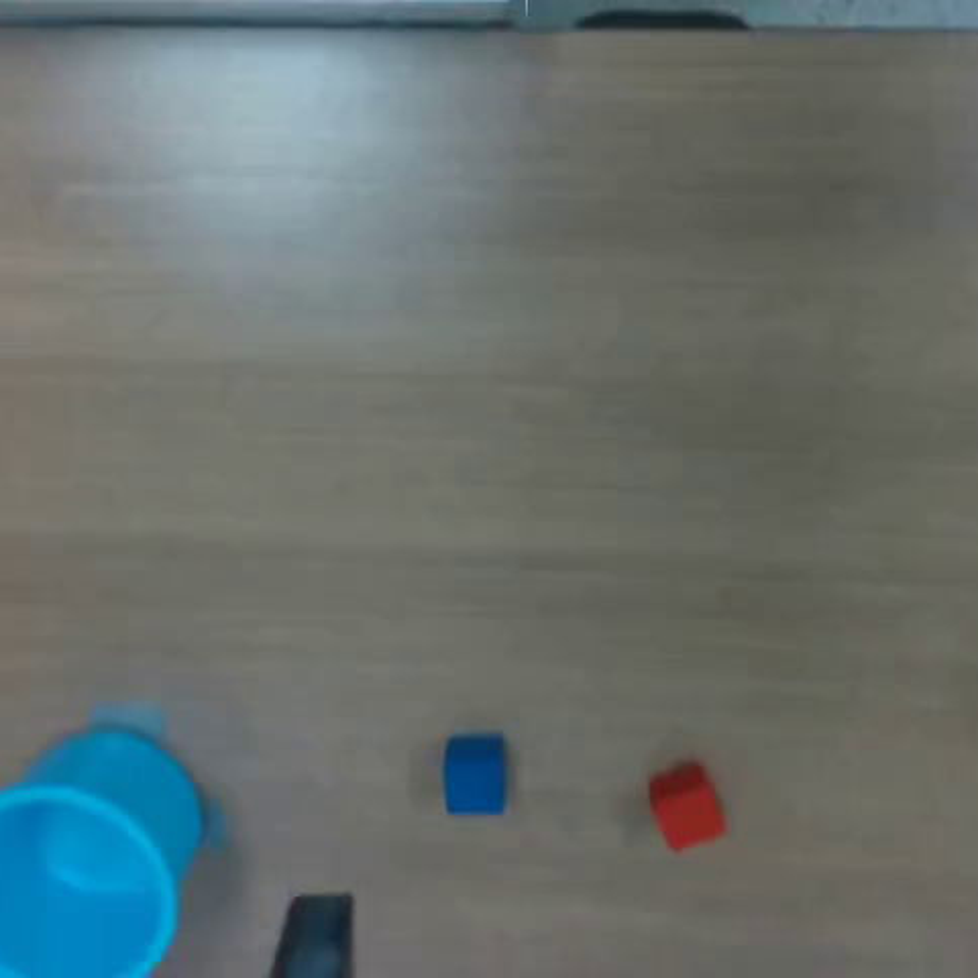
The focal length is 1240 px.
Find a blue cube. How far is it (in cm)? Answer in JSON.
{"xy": [475, 754], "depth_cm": 54.3}
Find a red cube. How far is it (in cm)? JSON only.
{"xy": [683, 795], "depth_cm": 53.5}
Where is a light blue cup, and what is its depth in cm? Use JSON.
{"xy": [62, 871], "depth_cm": 58.4}
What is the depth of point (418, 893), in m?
0.582
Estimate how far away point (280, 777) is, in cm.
57.1
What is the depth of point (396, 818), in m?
0.573
